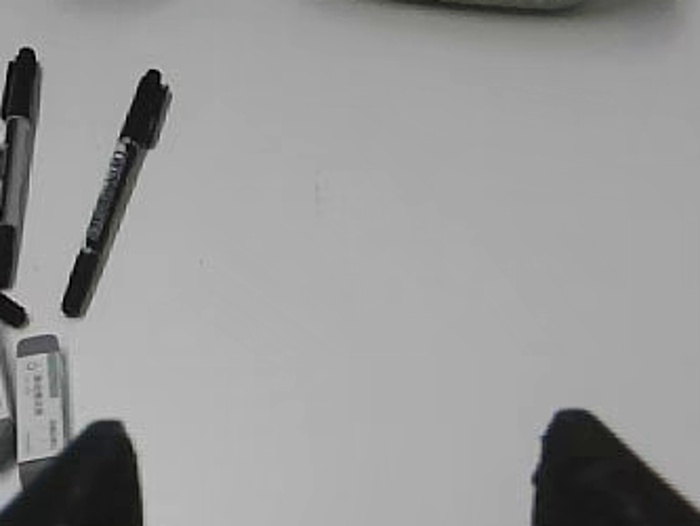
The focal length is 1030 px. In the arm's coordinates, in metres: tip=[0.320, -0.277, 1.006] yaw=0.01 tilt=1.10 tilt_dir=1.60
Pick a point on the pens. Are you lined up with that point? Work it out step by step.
Pens: at (108, 196)
Where the gripper would land if lowered straight down: below the picture
Error right in the picture ~ -0.096 m
Error up in the picture ~ 0.234 m
Picture right, in the arm's axes = (cos(yaw), sin(yaw)) = (cos(0.01), sin(0.01)) = (1.000, 0.010)
Picture up, in the arm's axes = (-sin(yaw), cos(yaw)) = (-0.010, 1.000)
Move = error right * picture right + error up * picture up = -0.096 * (1.000, 0.010) + 0.234 * (-0.010, 1.000) = (-0.098, 0.233) m
Target = tip + move = (0.320, -0.277) + (-0.098, 0.233) = (0.222, -0.044) m
Distance to move = sqrt((-0.098)**2 + 0.233**2) = 0.253 m
Lined up (within 0.02 m)? 0.253 >= 0.02, so no
